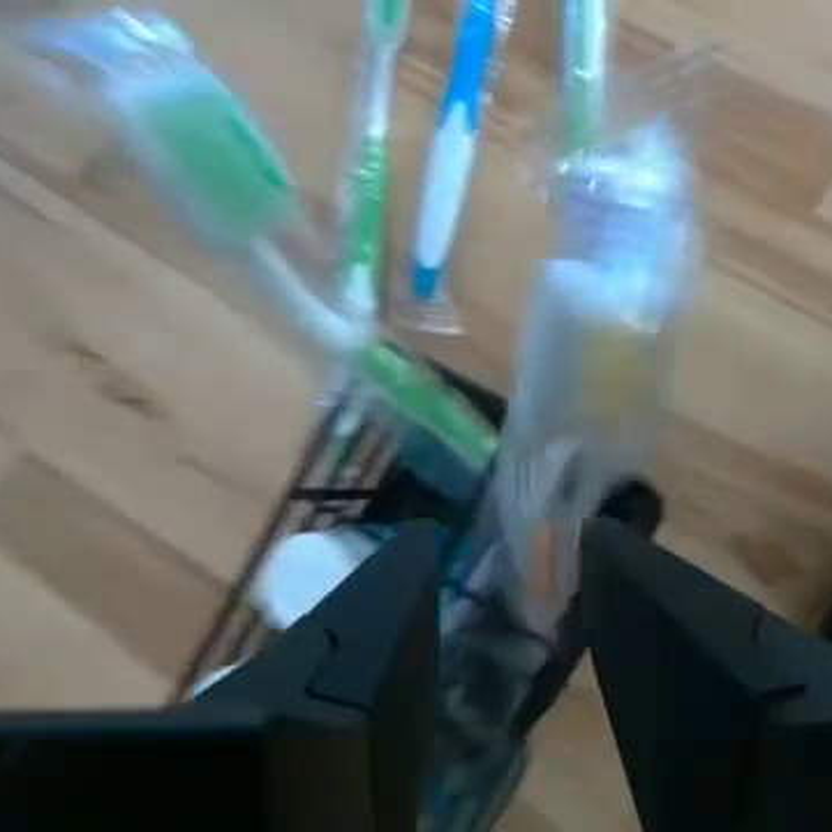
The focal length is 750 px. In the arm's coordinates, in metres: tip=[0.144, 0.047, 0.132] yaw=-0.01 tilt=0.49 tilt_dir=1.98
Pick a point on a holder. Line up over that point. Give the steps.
Holder: pixel (301, 491)
Spot straight below the gripper: (572, 504)
Gap right in the image ≈ -0.095 m
Gap up in the image ≈ 0.004 m
Image right, in the arm's axes = (cos(yaw), sin(yaw)) = (cos(-0.01), sin(-0.01)) = (1.000, -0.010)
Image up, in the arm's axes = (-sin(yaw), cos(yaw)) = (0.010, 1.000)
Move = gap right * image right + gap up * image up = -0.095 * (1.000, -0.010) + 0.004 * (0.010, 1.000) = (-0.095, 0.005) m
Goal = tip + move = (0.144, 0.047) + (-0.095, 0.005) = (0.049, 0.052) m
Distance to move = sqrt((-0.095)^2 + 0.005^2) = 0.095 m
Already lined up (within 0.02 m)? 0.095 >= 0.02, so no
